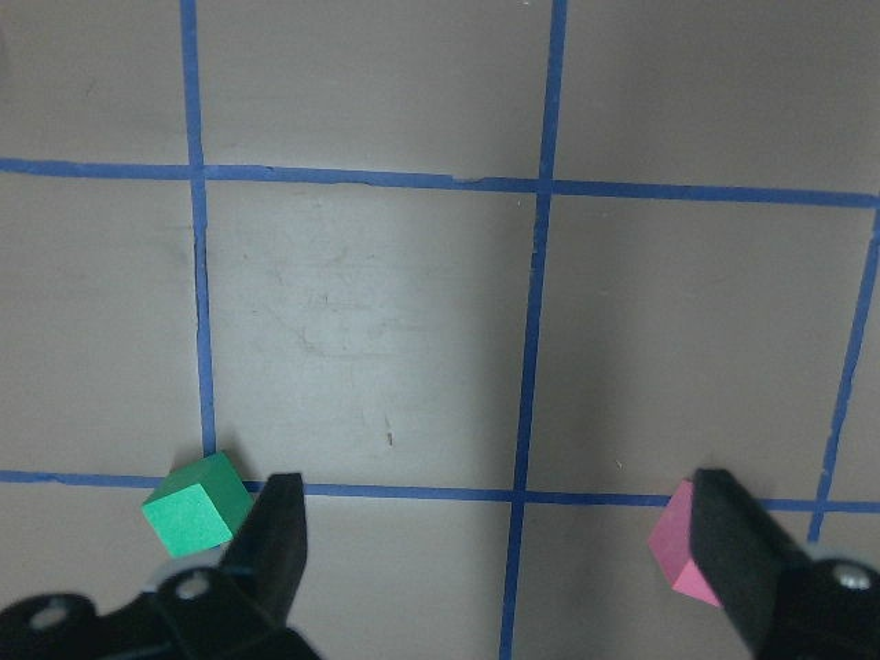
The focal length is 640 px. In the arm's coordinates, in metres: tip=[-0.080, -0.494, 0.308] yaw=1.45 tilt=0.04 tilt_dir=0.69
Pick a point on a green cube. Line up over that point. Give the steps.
Green cube: at (197, 509)
Where the gripper would land: (465, 282)
Error right in the picture ≈ -0.190 m
Error up in the picture ≈ -0.148 m
Picture right, in the arm's axes = (cos(yaw), sin(yaw)) = (cos(1.45), sin(1.45)) = (0.121, 0.993)
Picture up, in the arm's axes = (-sin(yaw), cos(yaw)) = (-0.993, 0.121)
Move = error right × picture right + error up × picture up = -0.190 × (0.121, 0.993) + (-0.148) × (-0.993, 0.121) = (0.124, -0.207) m
Goal = tip + move = (-0.080, -0.494) + (0.124, -0.207) = (0.044, -0.701) m
Distance to move = √(0.124² + (-0.207)²) = 0.241 m
Lined up already (within 0.02 m)? 0.241 ≥ 0.02, so no
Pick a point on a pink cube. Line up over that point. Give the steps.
Pink cube: at (670, 536)
Where the gripper would land: (465, 282)
Error right in the picture ≈ 0.154 m
Error up in the picture ≈ -0.196 m
Picture right, in the arm's axes = (cos(yaw), sin(yaw)) = (cos(1.45), sin(1.45)) = (0.121, 0.993)
Picture up, in the arm's axes = (-sin(yaw), cos(yaw)) = (-0.993, 0.121)
Move = error right × picture right + error up × picture up = 0.154 × (0.121, 0.993) + (-0.196) × (-0.993, 0.121) = (0.213, 0.129) m
Goal = tip + move = (-0.080, -0.494) + (0.213, 0.129) = (0.133, -0.365) m
Distance to move = √(0.213² + 0.129²) = 0.249 m
Lined up already (within 0.02 m)? 0.249 ≥ 0.02, so no
